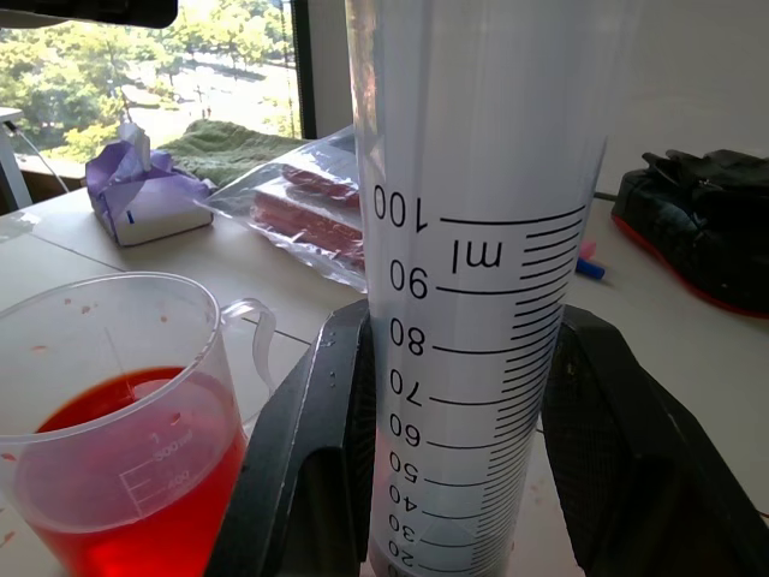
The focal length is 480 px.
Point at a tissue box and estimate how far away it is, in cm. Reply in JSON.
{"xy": [142, 198], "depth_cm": 46.4}
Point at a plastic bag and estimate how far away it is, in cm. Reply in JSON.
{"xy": [297, 198], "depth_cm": 43.9}
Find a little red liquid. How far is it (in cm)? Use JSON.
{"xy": [100, 553], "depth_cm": 17.7}
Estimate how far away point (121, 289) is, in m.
0.216
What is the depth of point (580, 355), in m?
0.071
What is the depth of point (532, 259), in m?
0.064
